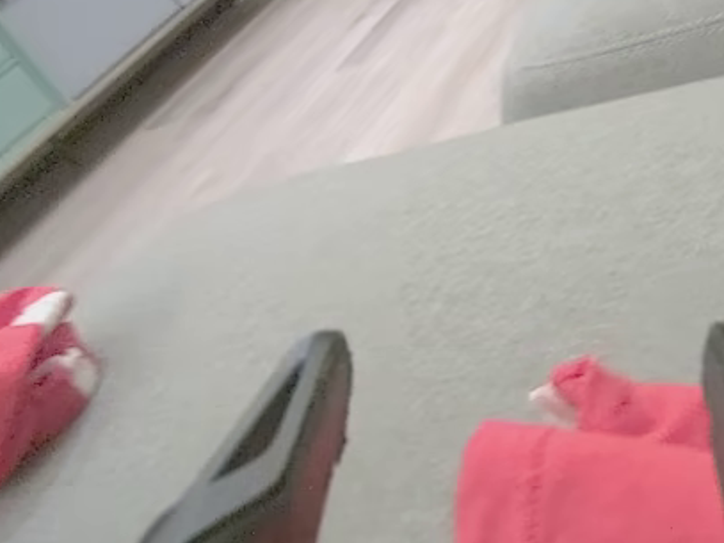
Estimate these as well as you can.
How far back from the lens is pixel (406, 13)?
208 cm

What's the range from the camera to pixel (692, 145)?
34 cm

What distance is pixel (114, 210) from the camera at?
210 cm

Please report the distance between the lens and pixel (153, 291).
54 cm

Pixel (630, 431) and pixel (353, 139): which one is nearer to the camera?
Pixel (630, 431)

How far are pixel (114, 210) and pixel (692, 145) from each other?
189 cm

